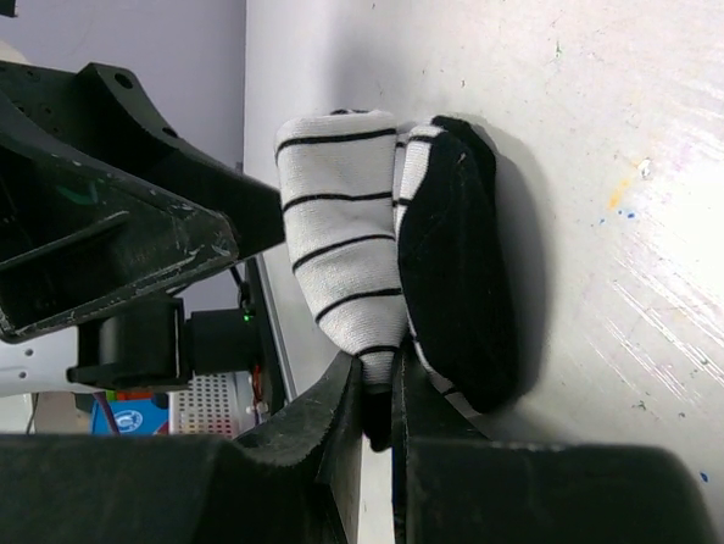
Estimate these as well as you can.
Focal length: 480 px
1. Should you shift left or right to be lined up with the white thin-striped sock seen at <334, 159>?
Left.
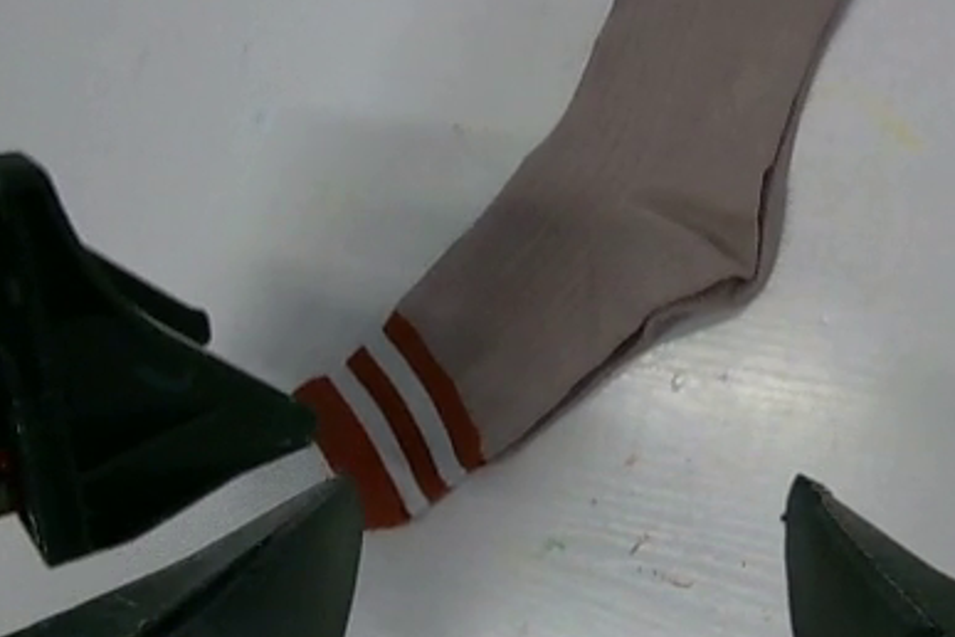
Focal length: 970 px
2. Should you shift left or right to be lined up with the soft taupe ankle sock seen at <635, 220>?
Right.
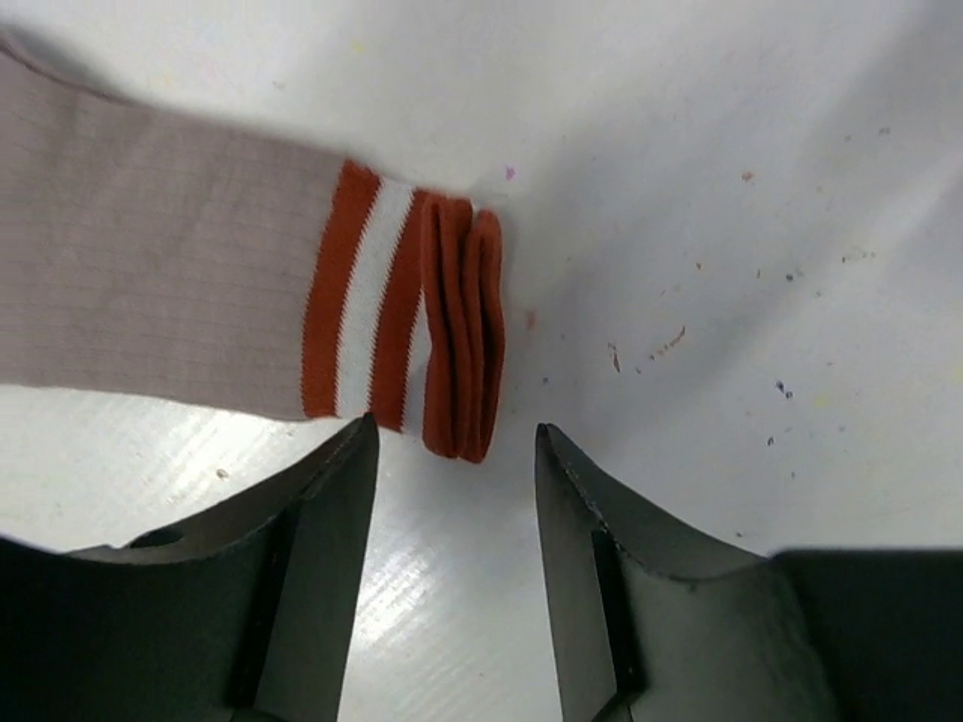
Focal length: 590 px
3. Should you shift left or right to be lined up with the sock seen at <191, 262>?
Left.
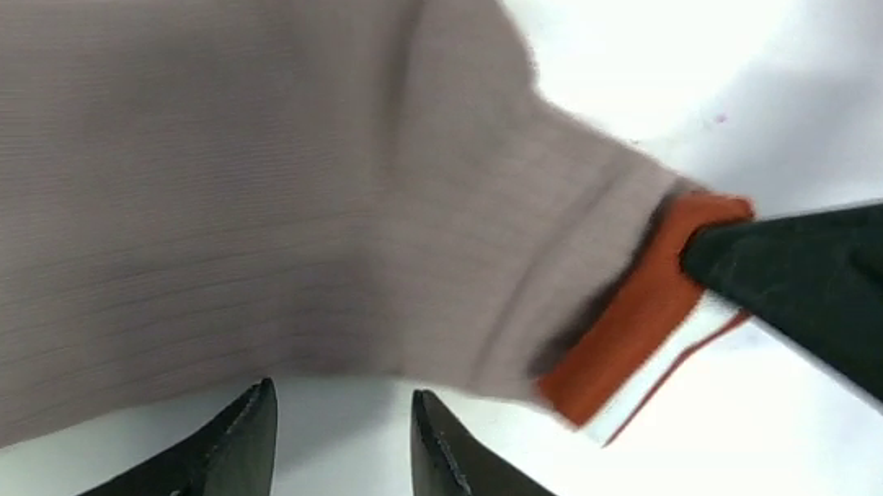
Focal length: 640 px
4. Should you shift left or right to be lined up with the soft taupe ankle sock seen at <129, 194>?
Left.
